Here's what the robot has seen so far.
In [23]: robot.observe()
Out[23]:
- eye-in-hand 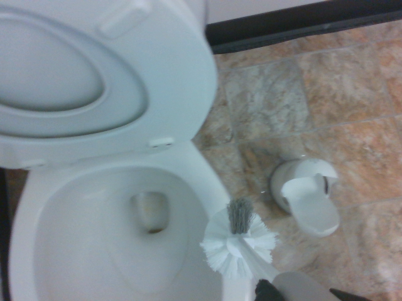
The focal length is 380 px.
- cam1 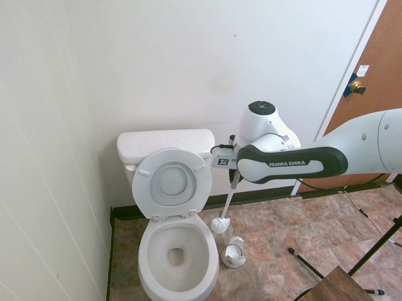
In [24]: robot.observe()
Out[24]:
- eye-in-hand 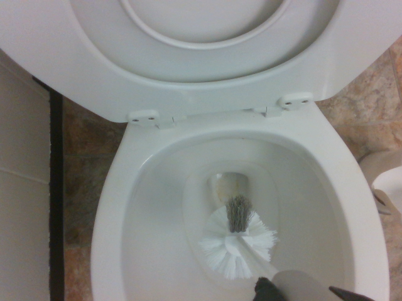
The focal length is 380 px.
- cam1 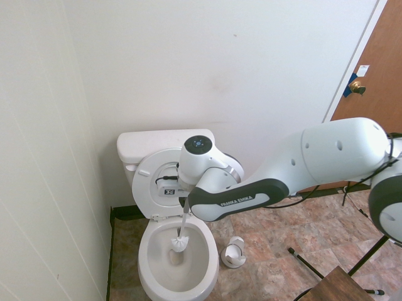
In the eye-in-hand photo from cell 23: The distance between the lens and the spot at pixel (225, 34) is 972 mm.
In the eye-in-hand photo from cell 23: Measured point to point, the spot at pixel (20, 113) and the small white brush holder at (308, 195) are 606 mm apart.
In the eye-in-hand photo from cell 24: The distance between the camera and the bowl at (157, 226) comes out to 594 mm.
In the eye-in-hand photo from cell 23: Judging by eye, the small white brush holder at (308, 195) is 828 mm from the camera.
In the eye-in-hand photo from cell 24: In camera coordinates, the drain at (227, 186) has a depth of 777 mm.
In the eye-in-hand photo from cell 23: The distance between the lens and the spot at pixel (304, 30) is 1005 mm.
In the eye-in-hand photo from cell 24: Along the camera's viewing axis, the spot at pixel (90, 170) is 904 mm out.
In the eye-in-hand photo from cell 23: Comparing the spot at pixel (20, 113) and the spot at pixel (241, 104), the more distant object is the spot at pixel (241, 104).
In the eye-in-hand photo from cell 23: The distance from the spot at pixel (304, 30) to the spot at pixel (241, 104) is 257 mm.
